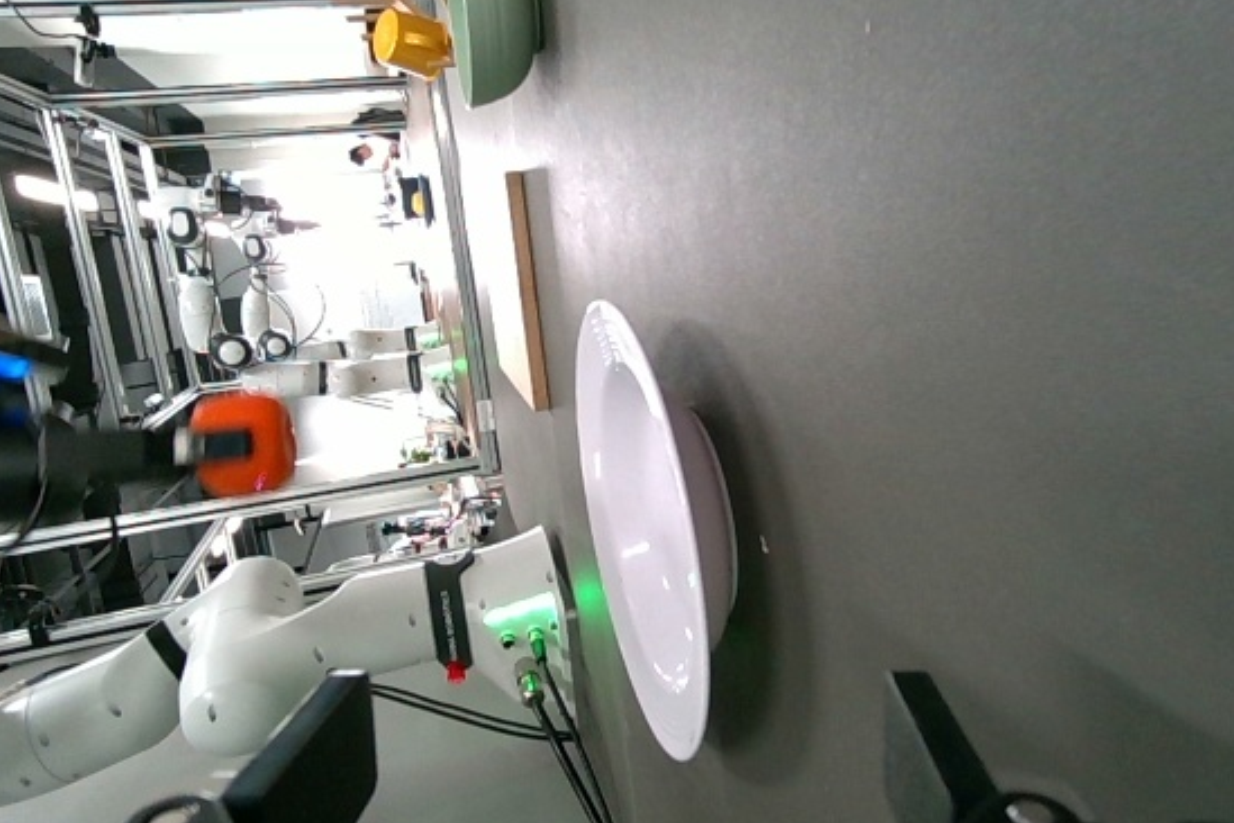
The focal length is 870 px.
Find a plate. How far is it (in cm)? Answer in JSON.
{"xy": [659, 527], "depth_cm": 46.5}
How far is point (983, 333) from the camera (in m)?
0.195
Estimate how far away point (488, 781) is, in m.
0.957
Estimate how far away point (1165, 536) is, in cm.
15.4
